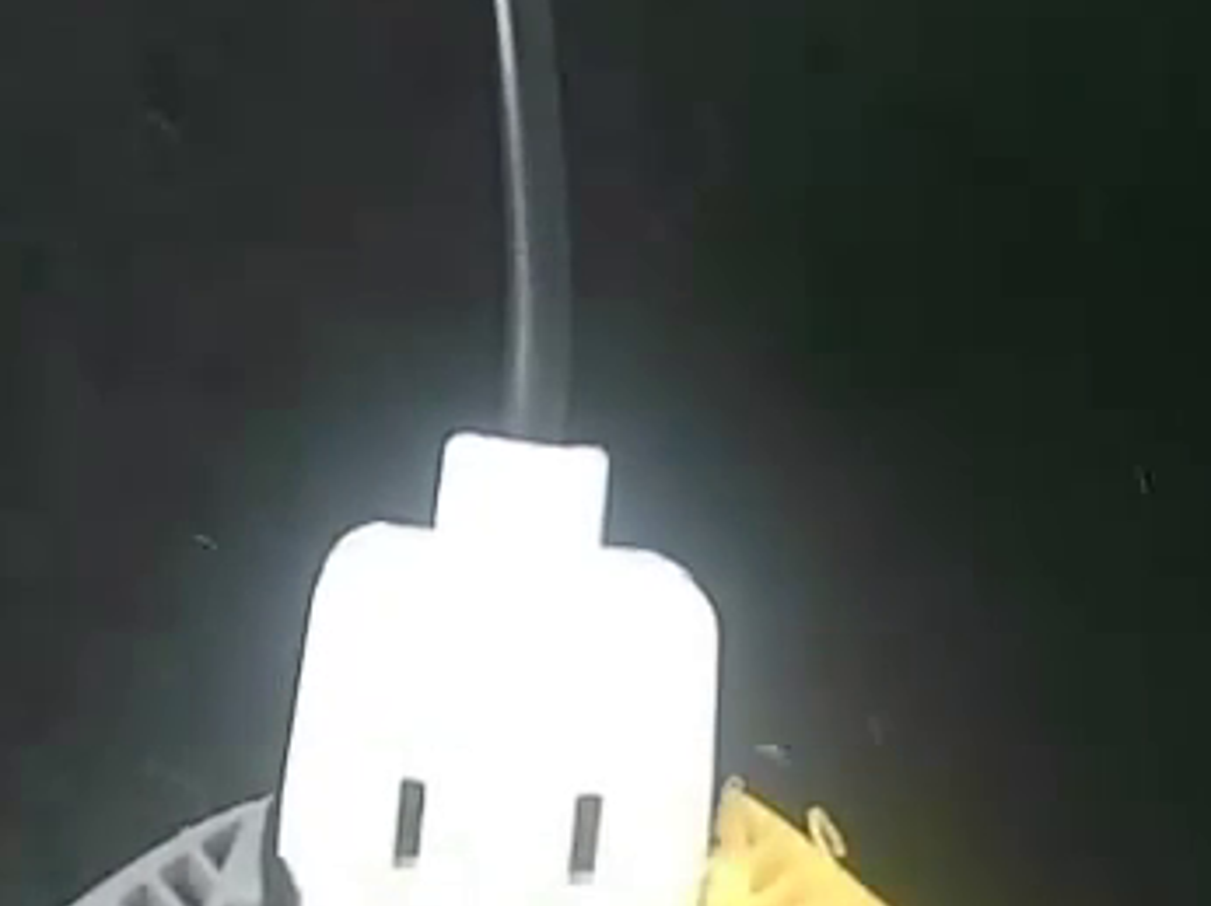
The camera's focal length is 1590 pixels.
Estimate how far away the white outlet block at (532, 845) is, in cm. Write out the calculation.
Actual span ≈ 3.2 cm
Edge pixels: (282, 818), (700, 864)
Span in the image = √((700 − 282)² + (864 − 818)²) = 421 px
Depth = focal length × actual span ÷ span in the image = 1590 × 3.2 ÷ 421 = 12.1 cm
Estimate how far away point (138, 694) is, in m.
0.24
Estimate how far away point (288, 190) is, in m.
0.23
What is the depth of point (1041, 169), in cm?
23.3
